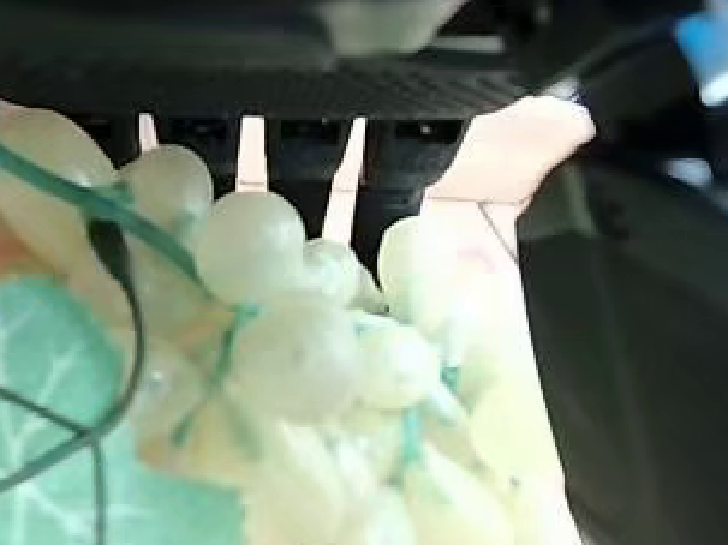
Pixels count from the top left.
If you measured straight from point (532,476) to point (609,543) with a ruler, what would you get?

5.8 cm

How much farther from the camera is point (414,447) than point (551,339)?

5.1 cm

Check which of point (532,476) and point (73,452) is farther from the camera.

point (532,476)

